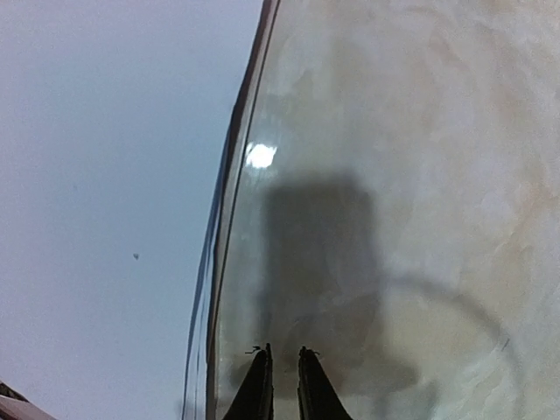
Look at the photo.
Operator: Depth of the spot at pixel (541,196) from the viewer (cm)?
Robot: 9.7 centimetres
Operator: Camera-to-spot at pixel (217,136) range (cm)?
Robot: 9.7 centimetres
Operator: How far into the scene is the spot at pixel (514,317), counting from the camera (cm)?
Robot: 9.9 centimetres
